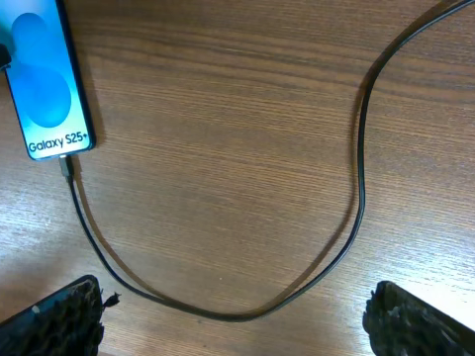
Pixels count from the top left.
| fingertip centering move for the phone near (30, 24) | Left by 194 millimeters and up by 78 millimeters |
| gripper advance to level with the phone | 250 millimeters |
